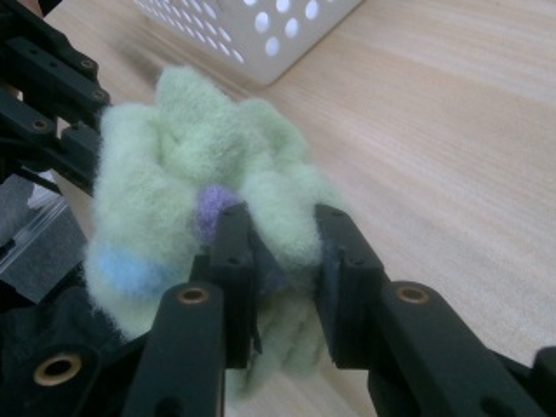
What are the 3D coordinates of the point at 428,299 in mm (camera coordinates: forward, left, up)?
(69, -26, -16)

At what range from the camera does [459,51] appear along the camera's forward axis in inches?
7.45

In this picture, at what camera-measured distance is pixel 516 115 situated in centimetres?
16.3

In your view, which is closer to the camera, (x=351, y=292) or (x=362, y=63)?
(x=351, y=292)

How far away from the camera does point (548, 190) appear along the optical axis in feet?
0.477

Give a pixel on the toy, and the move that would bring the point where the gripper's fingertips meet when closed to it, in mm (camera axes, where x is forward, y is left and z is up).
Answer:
[172, 164], offset (-15, 26, 18)

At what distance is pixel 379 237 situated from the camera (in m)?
0.159

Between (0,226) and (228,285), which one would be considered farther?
(0,226)

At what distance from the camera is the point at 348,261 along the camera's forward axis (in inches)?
2.95

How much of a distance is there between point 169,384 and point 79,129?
0.120 metres

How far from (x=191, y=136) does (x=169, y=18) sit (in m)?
0.215

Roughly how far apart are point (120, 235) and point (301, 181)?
0.049 meters

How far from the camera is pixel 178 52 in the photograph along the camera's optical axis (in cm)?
28.1

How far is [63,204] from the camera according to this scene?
127.9 cm

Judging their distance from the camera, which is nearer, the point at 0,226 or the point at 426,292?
the point at 426,292

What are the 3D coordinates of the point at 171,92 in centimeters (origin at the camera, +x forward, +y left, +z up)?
(10.3, 3.0, 3.2)

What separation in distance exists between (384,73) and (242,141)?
0.130 metres

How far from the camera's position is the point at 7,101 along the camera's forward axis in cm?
12.9
